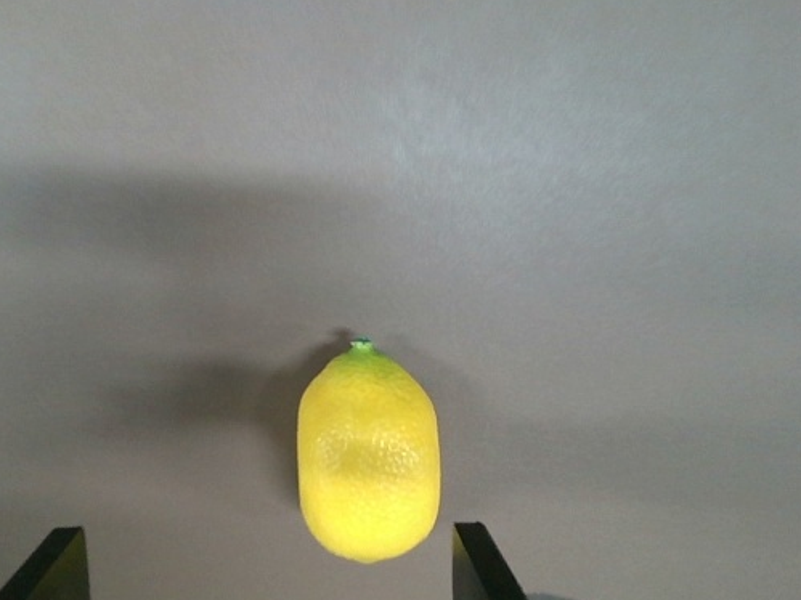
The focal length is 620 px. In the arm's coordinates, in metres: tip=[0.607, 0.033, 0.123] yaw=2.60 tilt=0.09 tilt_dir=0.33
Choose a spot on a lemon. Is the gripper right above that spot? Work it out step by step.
Lemon: pixel (366, 419)
Spot straight below the gripper: (294, 419)
Error right in the picture ≈ 0.027 m
Error up in the picture ≈ 0.005 m
Picture right, in the arm's axes = (cos(yaw), sin(yaw)) = (cos(2.60), sin(2.60)) = (-0.857, 0.516)
Picture up, in the arm's axes = (-sin(yaw), cos(yaw)) = (-0.516, -0.857)
Move = error right × picture right + error up × picture up = 0.027 × (-0.857, 0.516) + 0.005 × (-0.516, -0.857) = (-0.026, 0.010) m
Goal = tip + move = (0.607, 0.033) + (-0.026, 0.010) = (0.581, 0.043) m
Distance to move = √((-0.026)² + 0.010²) = 0.028 m
Lined up (within 0.02 m)? 0.028 ≥ 0.02, so no
